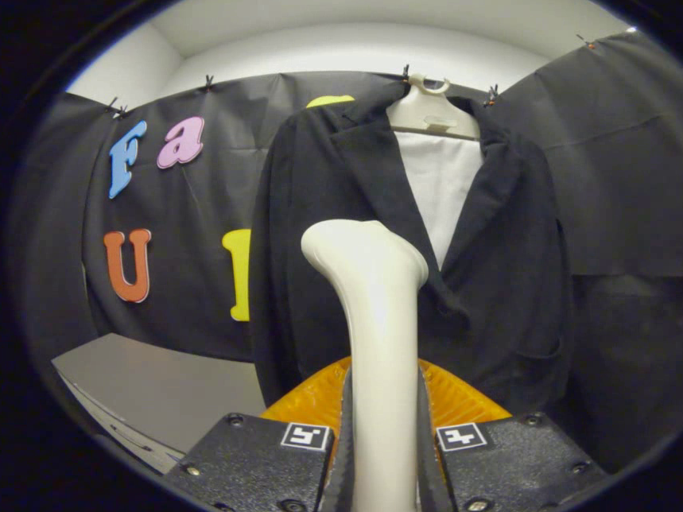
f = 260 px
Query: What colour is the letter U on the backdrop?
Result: Orange-red
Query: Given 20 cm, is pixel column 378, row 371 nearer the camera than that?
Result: Yep.
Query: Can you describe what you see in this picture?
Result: A gripper holds a smooth off-white object with a rounded head in front of a dark jacket on a hanger, with colourful letters on a black cloth backdrop behind.
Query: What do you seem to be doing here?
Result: Possibly steaming a hanging jacket
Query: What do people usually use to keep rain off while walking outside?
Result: An umbrella
